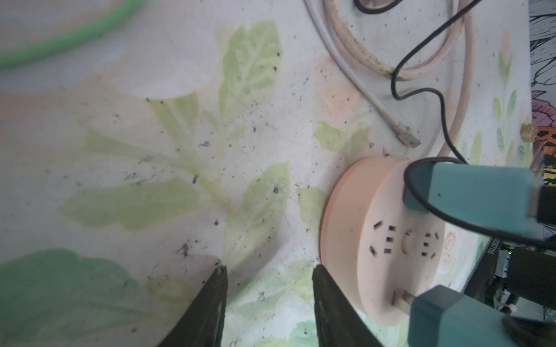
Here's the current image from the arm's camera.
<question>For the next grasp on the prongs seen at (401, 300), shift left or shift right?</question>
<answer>To reach the prongs seen at (401, 300), the hand has to go right.</answer>
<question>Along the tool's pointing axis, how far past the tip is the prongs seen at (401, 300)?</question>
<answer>Only counting the approach direction, the prongs seen at (401, 300) is forward of the fingertip plane by 0.009 m.</answer>
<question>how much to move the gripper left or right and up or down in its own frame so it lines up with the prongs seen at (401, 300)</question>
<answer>In the gripper frame, pointing the fingers straight at the prongs seen at (401, 300) calls for a shift of 0.079 m right and 0.032 m down.</answer>
